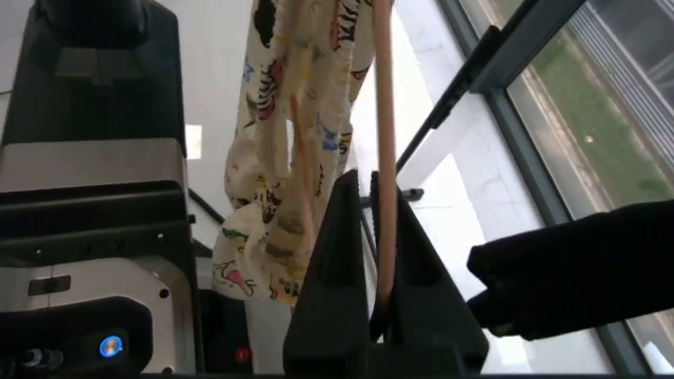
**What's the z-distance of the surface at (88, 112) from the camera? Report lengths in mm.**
roughly 331 millimeters

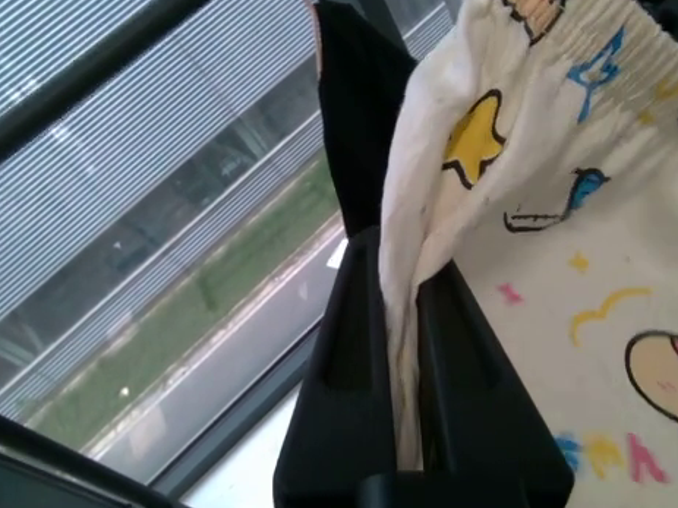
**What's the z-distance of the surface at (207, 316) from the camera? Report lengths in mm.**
roughly 1352 millimeters

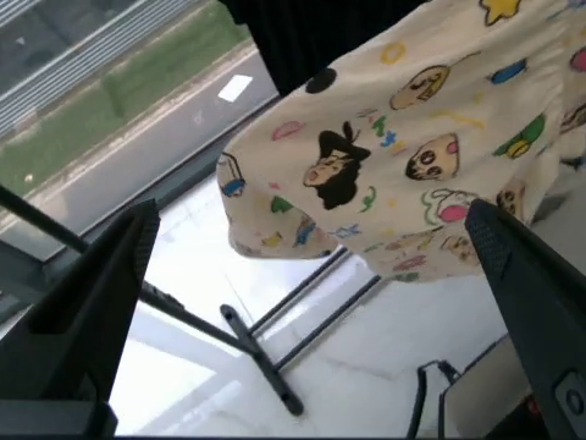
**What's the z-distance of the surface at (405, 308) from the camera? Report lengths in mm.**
roughly 1169 millimeters

